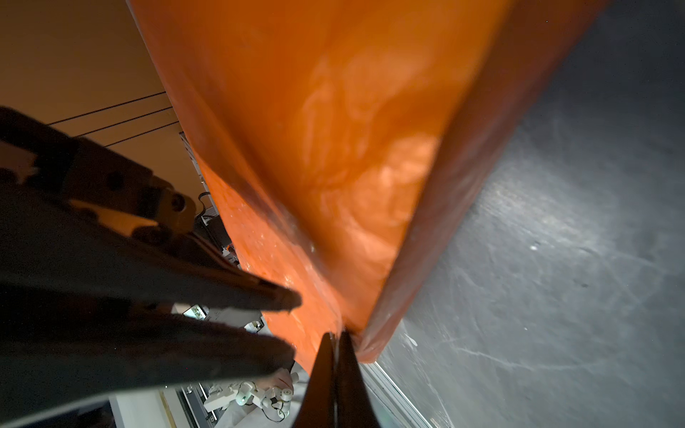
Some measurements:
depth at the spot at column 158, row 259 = 0.058 metres
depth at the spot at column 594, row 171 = 0.076 metres
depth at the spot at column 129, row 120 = 0.553 metres
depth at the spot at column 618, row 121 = 0.068 metres
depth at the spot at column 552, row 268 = 0.100 metres
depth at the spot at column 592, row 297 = 0.094 metres
